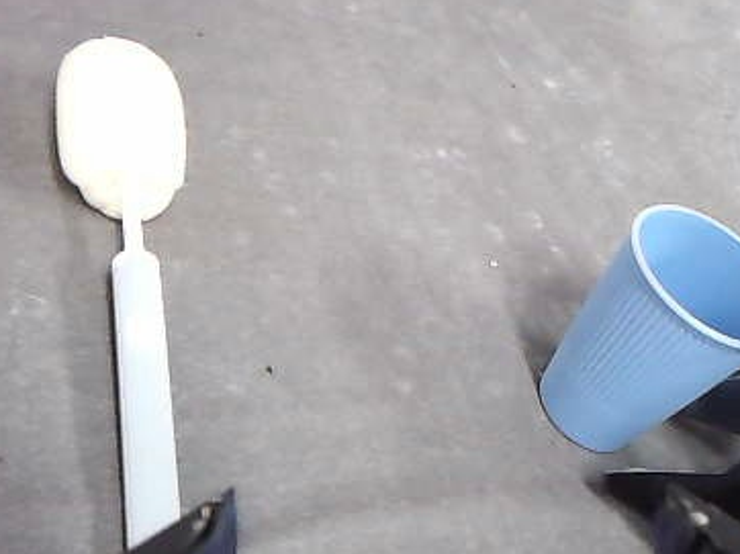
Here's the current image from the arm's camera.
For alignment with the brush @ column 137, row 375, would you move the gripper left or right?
left

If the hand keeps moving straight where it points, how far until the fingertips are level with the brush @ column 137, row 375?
213 mm in the pointing direction.

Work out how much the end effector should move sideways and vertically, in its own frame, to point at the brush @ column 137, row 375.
Move 119 mm to the left and 67 mm down.

